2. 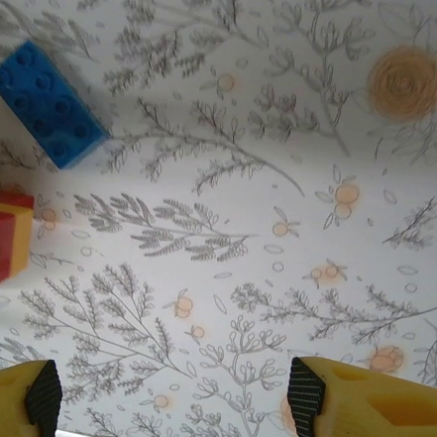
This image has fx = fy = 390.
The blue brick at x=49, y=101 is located 16.8cm from the end effector's fingertips.
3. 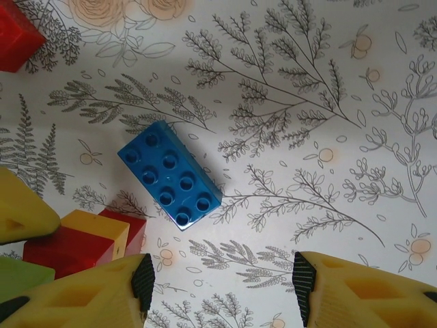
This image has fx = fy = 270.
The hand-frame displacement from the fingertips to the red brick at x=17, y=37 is 11.4cm left, 7.3cm up and 9.5cm forward.
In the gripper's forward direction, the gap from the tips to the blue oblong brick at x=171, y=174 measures 7.3cm.
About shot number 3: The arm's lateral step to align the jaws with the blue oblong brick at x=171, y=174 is 3.0cm left.
